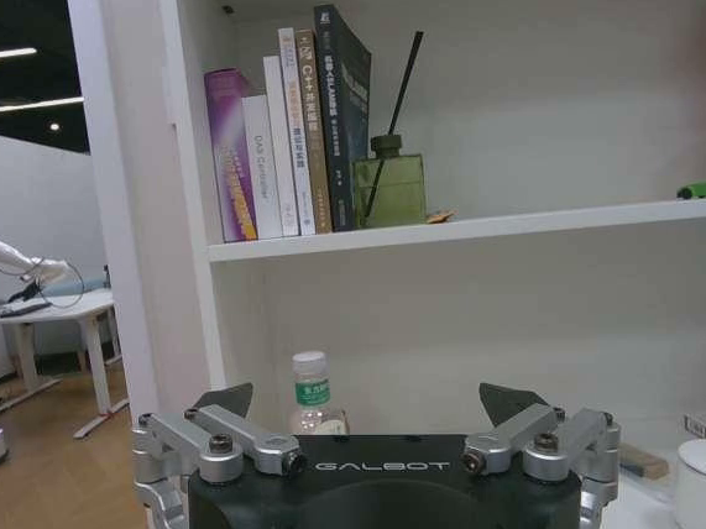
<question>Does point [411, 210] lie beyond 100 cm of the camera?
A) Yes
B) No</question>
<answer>B</answer>
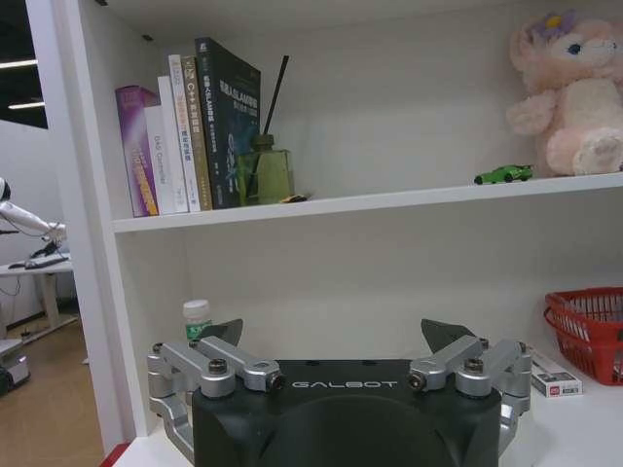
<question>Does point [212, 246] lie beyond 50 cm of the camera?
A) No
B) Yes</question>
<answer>B</answer>
